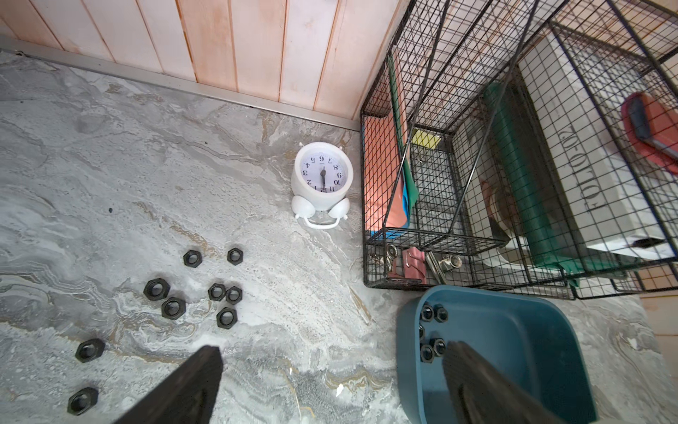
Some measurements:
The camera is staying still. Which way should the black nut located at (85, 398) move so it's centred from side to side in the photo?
right
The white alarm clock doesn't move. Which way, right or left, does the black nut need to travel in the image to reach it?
right
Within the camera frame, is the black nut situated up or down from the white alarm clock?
down
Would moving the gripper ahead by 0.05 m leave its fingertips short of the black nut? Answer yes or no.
yes
